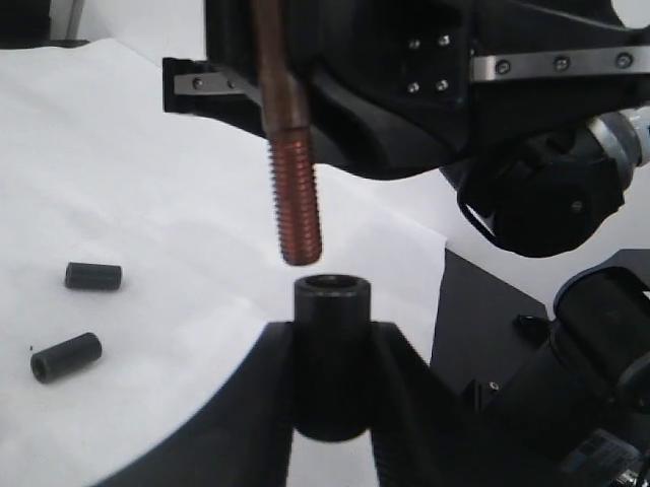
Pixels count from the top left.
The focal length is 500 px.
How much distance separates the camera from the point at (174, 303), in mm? 369 millimeters
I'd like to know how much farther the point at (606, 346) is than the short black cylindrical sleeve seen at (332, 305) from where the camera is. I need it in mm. 241 millimeters
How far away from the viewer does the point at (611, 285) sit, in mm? 369 millimeters
